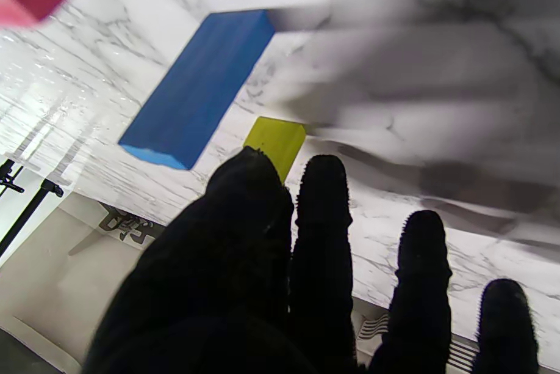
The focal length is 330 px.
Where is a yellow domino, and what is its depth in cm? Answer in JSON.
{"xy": [277, 137], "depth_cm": 12.0}
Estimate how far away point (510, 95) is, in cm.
7.5
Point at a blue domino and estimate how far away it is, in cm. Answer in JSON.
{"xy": [166, 138], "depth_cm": 7.1}
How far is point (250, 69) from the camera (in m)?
0.08
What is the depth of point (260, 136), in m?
0.12
